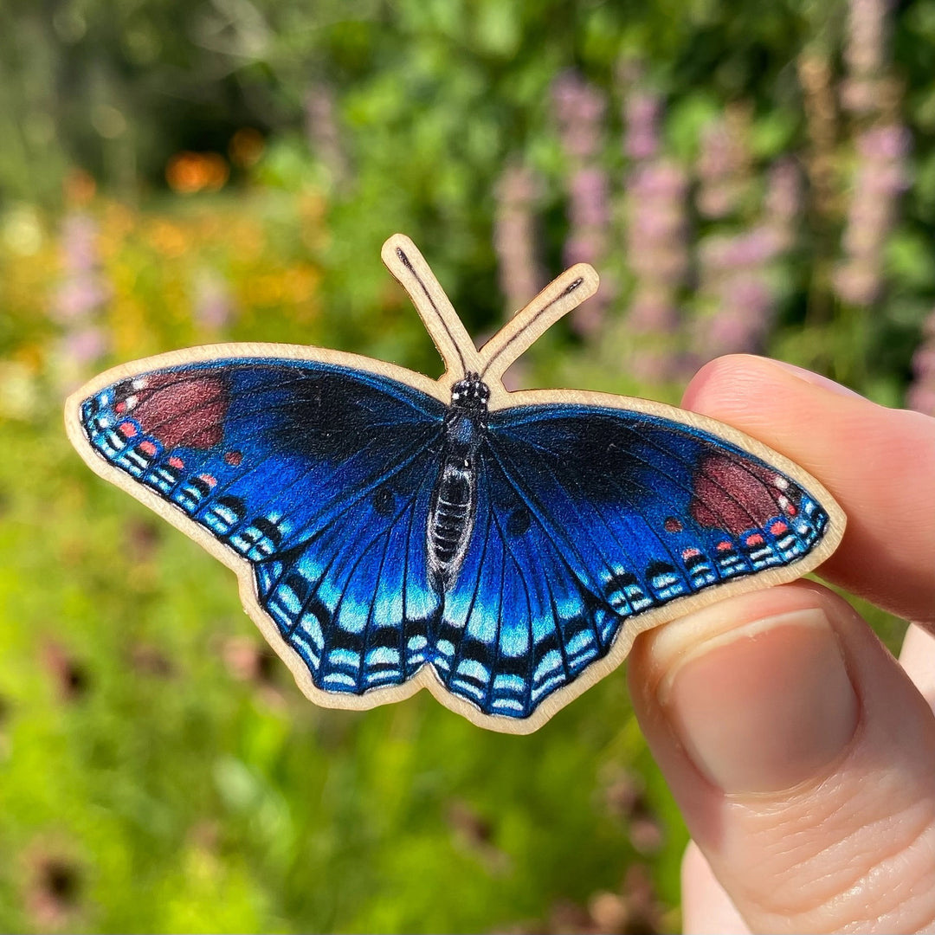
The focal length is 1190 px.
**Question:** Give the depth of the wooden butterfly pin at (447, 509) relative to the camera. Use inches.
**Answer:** 3.7

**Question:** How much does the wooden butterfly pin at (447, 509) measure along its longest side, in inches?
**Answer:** 2.4

